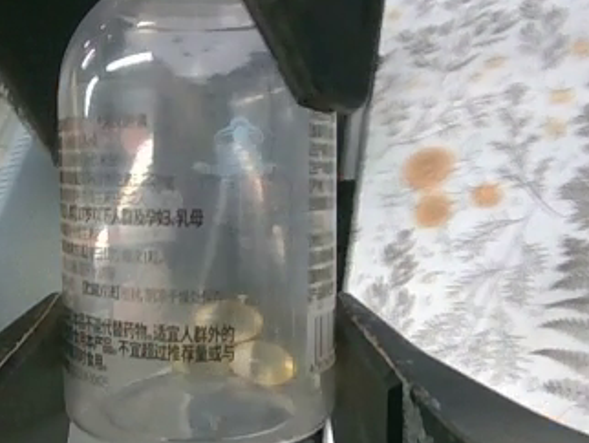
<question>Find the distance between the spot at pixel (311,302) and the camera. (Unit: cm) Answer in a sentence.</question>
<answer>From the viewpoint of this photo, the spot at pixel (311,302) is 12 cm away.</answer>
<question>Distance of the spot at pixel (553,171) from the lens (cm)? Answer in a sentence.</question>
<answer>The camera is separated from the spot at pixel (553,171) by 51 cm.</answer>
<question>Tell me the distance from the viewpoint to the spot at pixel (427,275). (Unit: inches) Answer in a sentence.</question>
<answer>The distance between the lens and the spot at pixel (427,275) is 20 in.</answer>
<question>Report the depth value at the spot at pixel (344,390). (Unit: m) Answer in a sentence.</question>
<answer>The spot at pixel (344,390) appears at a camera distance of 0.13 m.</answer>
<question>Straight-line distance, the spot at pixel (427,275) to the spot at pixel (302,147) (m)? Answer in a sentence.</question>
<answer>Measured point to point, the spot at pixel (427,275) and the spot at pixel (302,147) are 0.41 m apart.</answer>
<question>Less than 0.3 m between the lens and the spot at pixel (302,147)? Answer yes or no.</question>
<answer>yes</answer>
